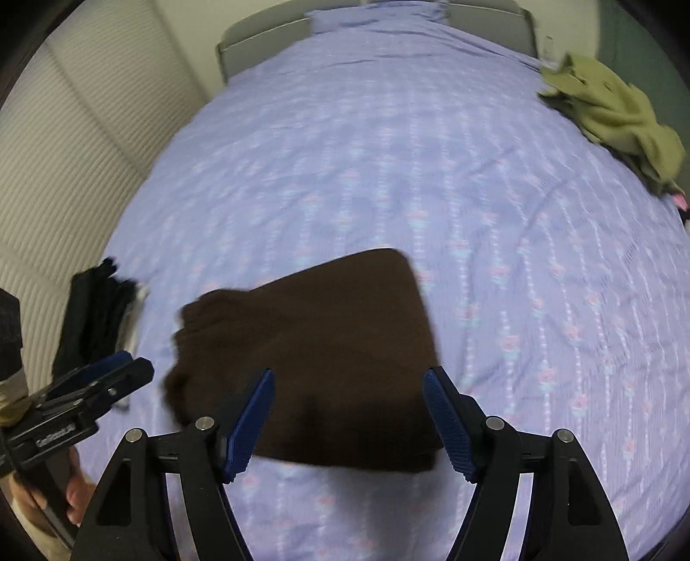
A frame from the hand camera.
<question>how much further back is point x=189, y=149 compared to point x=466, y=361</question>
<answer>41.7 centimetres</answer>
<question>If I drew a straight line from point x=434, y=168 to point x=189, y=149, how long would it be?</question>
<answer>78.2 centimetres</answer>
<question>From the camera, how far is point x=469, y=300?</question>
<answer>27.8 centimetres</answer>
<question>Which of point x=228, y=489 and point x=434, y=168 is at the greater distance from the camera?</question>
<answer>point x=434, y=168</answer>
<question>Find the distance between point x=240, y=277 and the camera.</question>
<answer>36.2 centimetres</answer>
<question>the depth at point x=332, y=225?</question>
<answer>35.8 centimetres</answer>
